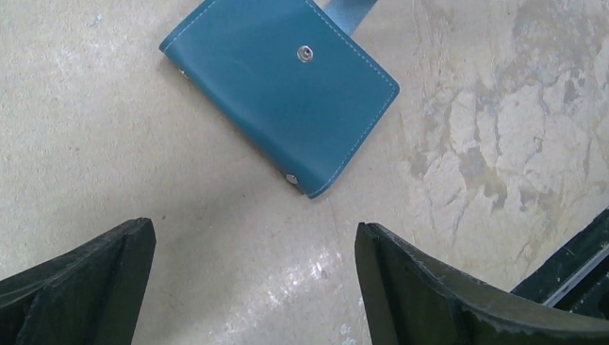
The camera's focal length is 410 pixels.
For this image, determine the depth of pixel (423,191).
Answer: 25.6 centimeters.
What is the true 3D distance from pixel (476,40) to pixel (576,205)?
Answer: 14.8 centimeters.
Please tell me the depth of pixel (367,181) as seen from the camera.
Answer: 23.8 centimeters.
